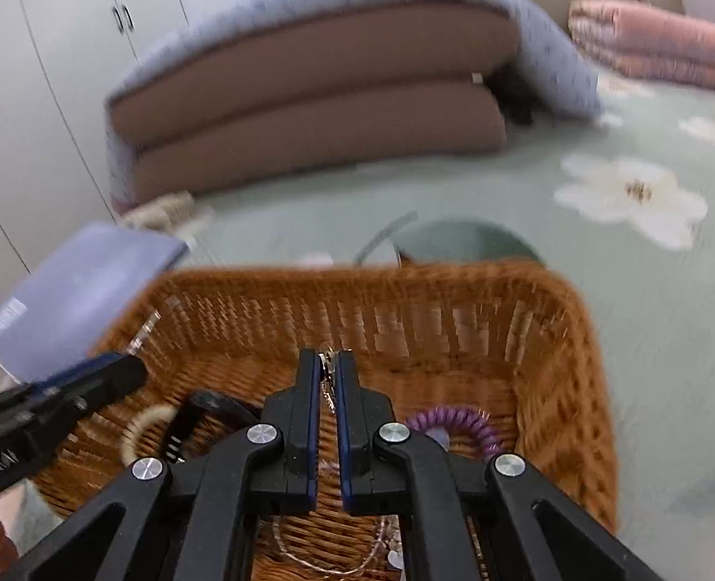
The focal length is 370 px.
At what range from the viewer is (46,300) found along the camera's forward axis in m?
0.316

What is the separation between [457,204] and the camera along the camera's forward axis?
0.368 metres

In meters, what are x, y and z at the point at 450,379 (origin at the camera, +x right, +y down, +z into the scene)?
(0.054, 0.051, 0.205)

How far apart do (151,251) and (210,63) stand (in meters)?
0.275

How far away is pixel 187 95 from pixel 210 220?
191mm

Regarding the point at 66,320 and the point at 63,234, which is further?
the point at 63,234

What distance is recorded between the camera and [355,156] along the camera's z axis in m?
0.480

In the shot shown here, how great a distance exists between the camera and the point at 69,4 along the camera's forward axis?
0.742 m

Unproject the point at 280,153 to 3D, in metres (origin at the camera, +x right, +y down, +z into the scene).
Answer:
(-0.105, -0.189, 0.481)

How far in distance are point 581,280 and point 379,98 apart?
33.4 centimetres

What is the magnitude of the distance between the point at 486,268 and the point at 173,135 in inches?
20.64

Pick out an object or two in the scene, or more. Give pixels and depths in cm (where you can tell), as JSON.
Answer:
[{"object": "cream ring", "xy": [147, 422]}, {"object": "black clip", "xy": [197, 415], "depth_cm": 17.1}, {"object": "purple coil hair tie", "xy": [455, 419]}, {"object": "thin chain necklace", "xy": [328, 395]}]

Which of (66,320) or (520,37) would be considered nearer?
(66,320)

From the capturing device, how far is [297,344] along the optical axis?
0.780ft

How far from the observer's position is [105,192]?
3.608 ft

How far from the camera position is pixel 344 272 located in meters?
0.216

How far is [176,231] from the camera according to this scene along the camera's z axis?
1.549ft

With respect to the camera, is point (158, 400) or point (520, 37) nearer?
point (158, 400)
